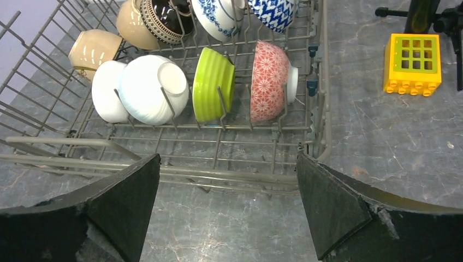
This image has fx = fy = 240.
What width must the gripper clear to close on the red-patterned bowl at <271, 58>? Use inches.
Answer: 1.6 in
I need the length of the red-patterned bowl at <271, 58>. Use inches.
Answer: 3.8 in
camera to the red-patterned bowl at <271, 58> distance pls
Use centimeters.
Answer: 28.6 cm
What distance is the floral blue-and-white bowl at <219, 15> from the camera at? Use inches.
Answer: 16.0 in
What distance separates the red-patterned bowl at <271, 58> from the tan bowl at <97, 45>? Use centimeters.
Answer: 34.1 cm
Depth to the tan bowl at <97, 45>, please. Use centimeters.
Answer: 43.7 cm
